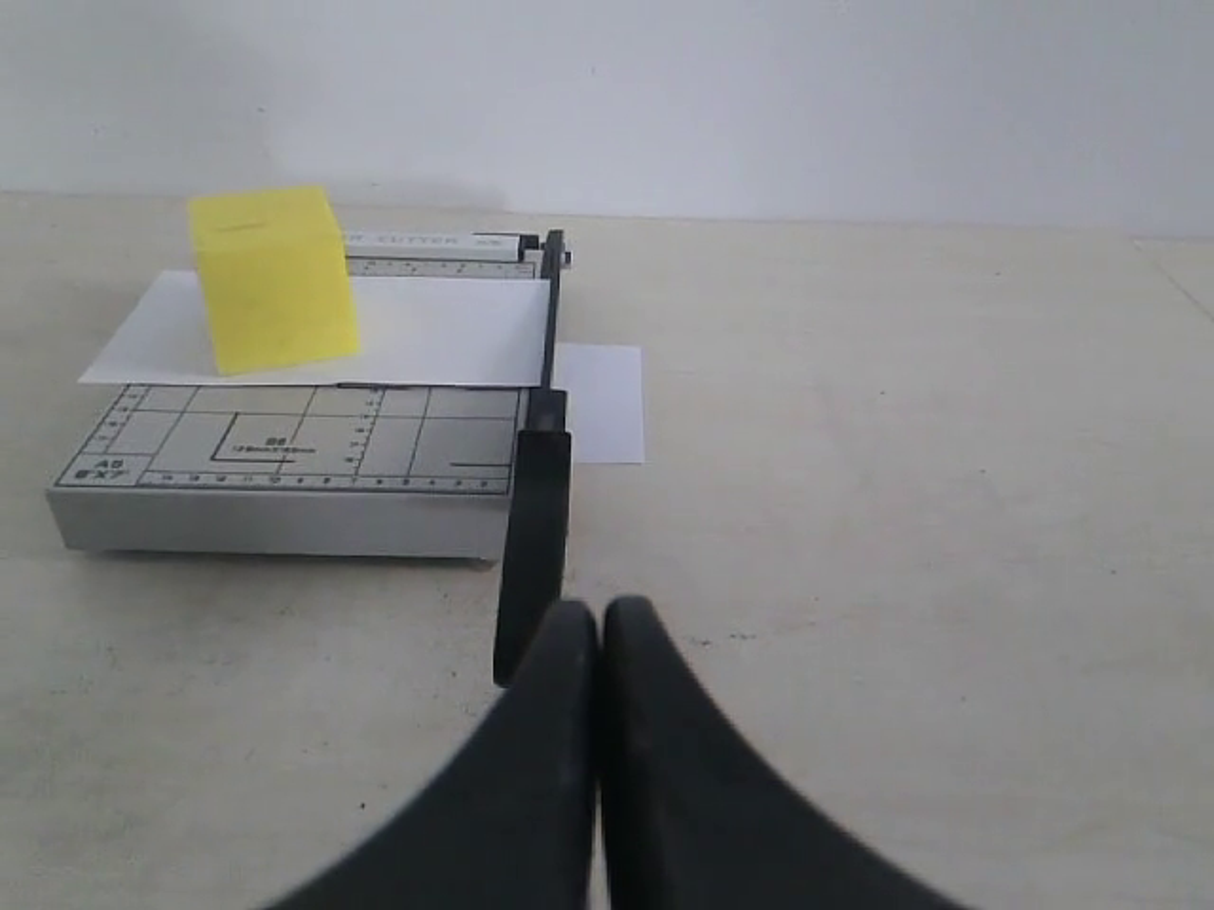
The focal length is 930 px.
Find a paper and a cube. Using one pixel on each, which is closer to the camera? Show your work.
Paper: at (431, 330), depth ~ 46.0 cm
Cube: at (268, 247), depth ~ 39.9 cm
Compare the depths: 39.9 < 46.0
Closer: cube
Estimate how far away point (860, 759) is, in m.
0.31
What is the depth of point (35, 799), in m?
0.29
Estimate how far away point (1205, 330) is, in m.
0.56
